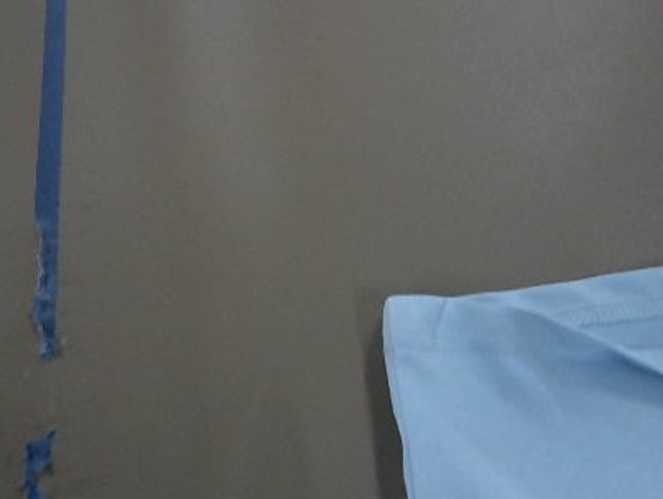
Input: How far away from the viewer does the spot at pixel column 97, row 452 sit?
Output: 275 mm
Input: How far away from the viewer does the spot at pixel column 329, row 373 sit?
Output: 286 mm
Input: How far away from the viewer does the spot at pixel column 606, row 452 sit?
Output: 269 mm
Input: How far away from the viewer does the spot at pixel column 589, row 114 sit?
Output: 332 mm
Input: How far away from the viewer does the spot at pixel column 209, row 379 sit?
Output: 285 mm
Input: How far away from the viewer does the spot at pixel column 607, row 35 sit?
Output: 351 mm
